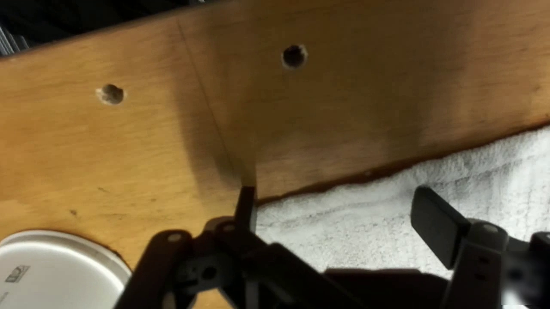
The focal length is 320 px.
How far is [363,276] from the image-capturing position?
94 mm

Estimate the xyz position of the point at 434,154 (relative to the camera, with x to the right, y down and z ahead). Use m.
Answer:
(0.078, -0.001, 0.155)

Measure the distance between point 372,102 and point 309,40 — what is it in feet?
0.132

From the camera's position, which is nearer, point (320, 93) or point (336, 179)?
point (320, 93)

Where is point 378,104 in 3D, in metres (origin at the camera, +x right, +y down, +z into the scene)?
(0.047, -0.024, 0.143)

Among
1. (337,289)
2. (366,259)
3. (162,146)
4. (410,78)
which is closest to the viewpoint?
(337,289)

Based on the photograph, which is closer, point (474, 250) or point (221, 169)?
point (474, 250)

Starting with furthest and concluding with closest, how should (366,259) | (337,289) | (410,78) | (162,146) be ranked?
1. (366,259)
2. (162,146)
3. (410,78)
4. (337,289)

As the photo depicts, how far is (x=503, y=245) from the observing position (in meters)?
0.108

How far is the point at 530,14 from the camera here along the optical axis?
0.119 meters

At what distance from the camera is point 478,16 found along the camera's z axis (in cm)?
12.1

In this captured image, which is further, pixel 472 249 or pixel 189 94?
pixel 189 94

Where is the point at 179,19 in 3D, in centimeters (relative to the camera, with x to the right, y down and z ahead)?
(-3.9, -5.6, 12.7)

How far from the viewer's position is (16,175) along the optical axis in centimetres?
17.6

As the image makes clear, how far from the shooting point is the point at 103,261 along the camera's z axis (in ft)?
0.652

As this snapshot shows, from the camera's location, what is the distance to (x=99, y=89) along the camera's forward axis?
14.6cm

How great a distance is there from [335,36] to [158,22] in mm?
72

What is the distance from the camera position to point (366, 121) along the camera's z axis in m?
0.148

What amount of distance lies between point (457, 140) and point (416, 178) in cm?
2.6

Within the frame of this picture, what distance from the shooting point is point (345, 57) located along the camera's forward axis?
0.132 m

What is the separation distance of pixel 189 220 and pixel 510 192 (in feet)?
0.575

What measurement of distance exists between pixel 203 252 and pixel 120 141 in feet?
0.276

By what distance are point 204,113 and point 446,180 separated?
125 millimetres
